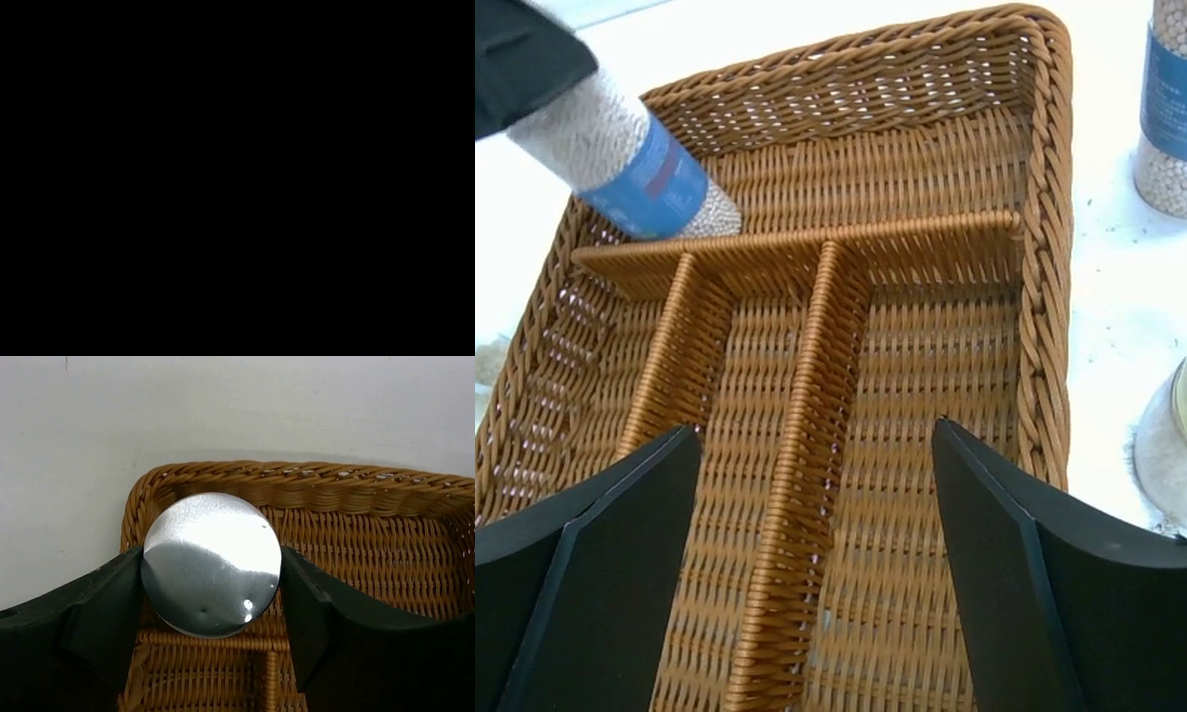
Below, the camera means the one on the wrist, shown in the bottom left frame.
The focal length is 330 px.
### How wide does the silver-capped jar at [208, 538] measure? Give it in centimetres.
Around 5.5 centimetres, I'd say.

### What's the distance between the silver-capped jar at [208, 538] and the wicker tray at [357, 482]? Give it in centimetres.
That's roughly 16.4 centimetres.

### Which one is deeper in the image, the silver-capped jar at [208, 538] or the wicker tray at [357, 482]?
I think the wicker tray.

